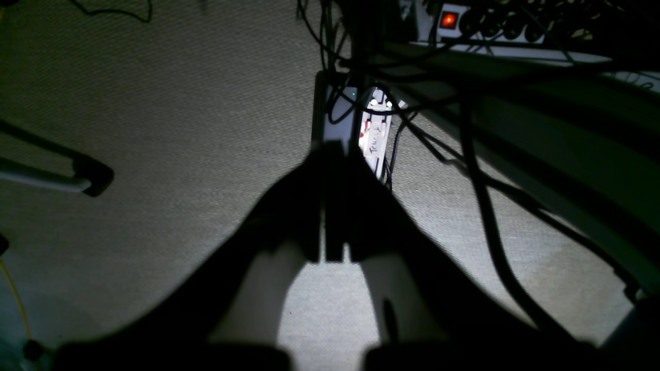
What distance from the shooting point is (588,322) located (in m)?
1.06

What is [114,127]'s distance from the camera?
2.005 feet

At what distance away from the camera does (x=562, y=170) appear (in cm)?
13.5

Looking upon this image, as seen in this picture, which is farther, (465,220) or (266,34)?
(465,220)

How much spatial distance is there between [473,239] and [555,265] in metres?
0.33

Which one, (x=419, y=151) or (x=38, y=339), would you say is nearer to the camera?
(x=419, y=151)

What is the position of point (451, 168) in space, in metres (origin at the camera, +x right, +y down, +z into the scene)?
(0.291, -0.050, 0.705)

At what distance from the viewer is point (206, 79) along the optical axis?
1.889 feet

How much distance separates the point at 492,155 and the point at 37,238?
1.06 meters

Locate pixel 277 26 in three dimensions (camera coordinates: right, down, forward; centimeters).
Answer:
(-11.2, -31.5, 54.0)

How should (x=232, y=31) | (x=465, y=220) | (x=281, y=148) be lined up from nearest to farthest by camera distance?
(x=232, y=31), (x=281, y=148), (x=465, y=220)

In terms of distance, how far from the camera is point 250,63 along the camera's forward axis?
567 millimetres

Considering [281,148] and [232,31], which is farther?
[281,148]

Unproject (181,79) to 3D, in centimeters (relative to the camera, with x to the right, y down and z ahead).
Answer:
(-31.6, -22.5, 57.3)

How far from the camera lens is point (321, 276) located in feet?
2.73

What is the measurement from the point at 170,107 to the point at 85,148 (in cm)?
23.0

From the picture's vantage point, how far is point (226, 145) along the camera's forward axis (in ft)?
2.11

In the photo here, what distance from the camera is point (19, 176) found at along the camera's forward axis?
52.5 cm

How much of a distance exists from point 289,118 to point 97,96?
0.40 metres

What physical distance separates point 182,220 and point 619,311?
1.55 metres

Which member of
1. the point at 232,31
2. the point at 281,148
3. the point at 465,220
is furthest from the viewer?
the point at 465,220

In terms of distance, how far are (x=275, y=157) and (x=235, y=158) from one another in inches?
3.64

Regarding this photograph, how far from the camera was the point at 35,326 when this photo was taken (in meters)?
0.89
